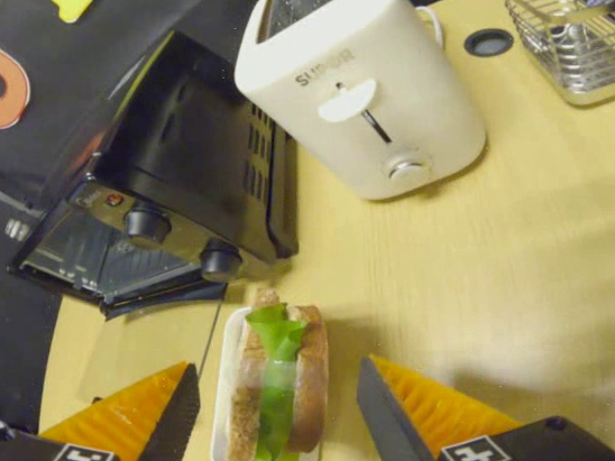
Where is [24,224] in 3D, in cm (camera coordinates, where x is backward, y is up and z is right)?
(-47.1, 0.9, -47.4)

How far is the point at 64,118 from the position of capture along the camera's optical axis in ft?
2.152

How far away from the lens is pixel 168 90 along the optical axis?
0.246 metres

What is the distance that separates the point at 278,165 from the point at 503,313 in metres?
0.229

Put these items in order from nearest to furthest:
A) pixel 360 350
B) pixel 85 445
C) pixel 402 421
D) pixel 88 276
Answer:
pixel 85 445 < pixel 402 421 < pixel 360 350 < pixel 88 276

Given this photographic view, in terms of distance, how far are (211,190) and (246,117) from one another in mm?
111

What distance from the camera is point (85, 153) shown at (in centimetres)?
20.2

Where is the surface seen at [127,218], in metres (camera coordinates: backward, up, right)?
(-0.201, 0.008, -0.109)

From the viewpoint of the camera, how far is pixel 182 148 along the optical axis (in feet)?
0.762

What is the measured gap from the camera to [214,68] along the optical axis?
30.6cm

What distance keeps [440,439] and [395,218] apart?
0.194m

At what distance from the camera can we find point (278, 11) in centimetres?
24.4

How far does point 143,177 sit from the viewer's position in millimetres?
198

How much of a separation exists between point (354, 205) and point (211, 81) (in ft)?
0.588

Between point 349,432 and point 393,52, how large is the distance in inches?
9.40

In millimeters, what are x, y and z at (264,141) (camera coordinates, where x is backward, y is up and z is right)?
(-316, 91, -38)

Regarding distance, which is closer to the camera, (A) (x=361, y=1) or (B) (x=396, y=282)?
(A) (x=361, y=1)

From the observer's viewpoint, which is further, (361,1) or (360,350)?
(360,350)

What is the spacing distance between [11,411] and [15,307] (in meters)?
0.434

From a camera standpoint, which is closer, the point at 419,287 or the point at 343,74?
the point at 343,74

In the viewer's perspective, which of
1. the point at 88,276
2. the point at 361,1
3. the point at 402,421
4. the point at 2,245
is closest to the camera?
the point at 402,421

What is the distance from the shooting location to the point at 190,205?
0.716 feet

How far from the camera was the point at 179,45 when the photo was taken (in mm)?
280
